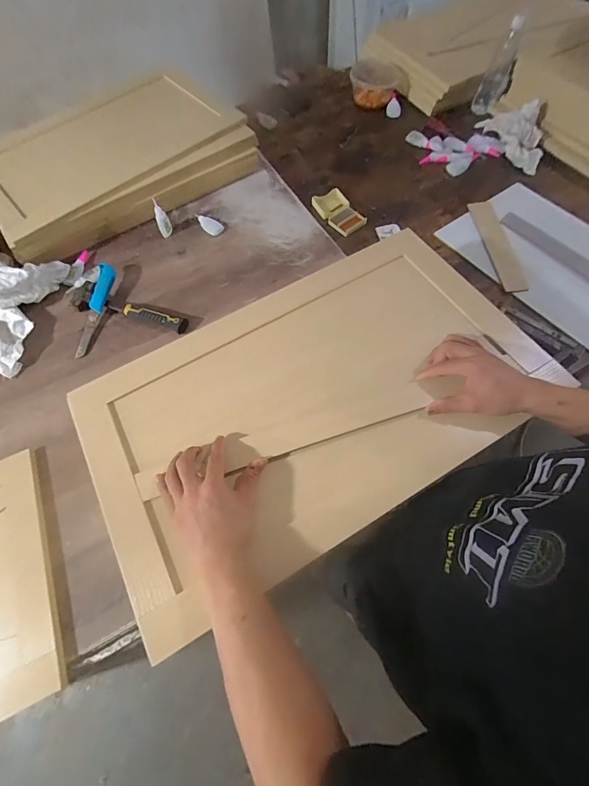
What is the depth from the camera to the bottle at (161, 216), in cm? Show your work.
Edge pixels: (152, 198), (167, 238)
Actual size across the line of sight ≈ 10.5 cm
Apparent size = sqrt((167 - 152)^2 + (238 - 198)^2) = 43 px
Focal length ≈ 340 px
Depth = focal length * actual size / apparent size = 340 * 10.5 / 43 = 83.0 cm
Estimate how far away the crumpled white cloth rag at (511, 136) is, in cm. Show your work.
Edge pixels: (532, 100), (532, 176)
Actual size across the line of sight ≈ 19.7 cm
Apparent size = 176 - 100 = 76 px
Depth = focal length * actual size / apparent size = 340 * 19.7 / 76 = 88.1 cm
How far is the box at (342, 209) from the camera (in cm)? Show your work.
Edge pixels: (314, 195), (351, 234)
Actual size across the line of sight ≈ 13.8 cm
Apparent size = sqrt((351 - 314)^2 + (234 - 195)^2) = 54 px
Depth = focal length * actual size / apparent size = 340 * 13.8 / 54 = 86.9 cm
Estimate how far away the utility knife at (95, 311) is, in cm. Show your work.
Edge pixels: (109, 265), (81, 357)
Actual size across the line of sight ≈ 21.7 cm
Apparent size = sqrt((109 - 81)^2 + (357 - 265)^2) = 96 px
Depth = focal length * actual size / apparent size = 340 * 21.7 / 96 = 76.9 cm
